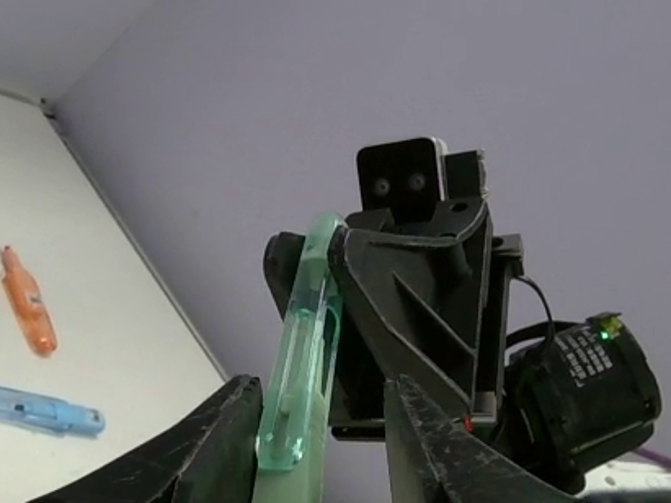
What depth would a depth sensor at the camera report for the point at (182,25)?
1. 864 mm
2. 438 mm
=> 1
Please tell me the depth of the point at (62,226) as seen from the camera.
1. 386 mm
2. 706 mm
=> 2
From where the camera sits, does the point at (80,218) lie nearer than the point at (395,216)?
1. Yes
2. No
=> 2
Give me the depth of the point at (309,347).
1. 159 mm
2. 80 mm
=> 1
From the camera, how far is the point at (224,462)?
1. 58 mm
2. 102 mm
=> 2
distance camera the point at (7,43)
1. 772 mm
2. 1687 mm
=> 1
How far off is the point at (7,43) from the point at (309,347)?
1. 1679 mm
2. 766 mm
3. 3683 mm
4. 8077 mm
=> 2
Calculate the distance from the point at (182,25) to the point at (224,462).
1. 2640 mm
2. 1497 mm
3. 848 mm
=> 3
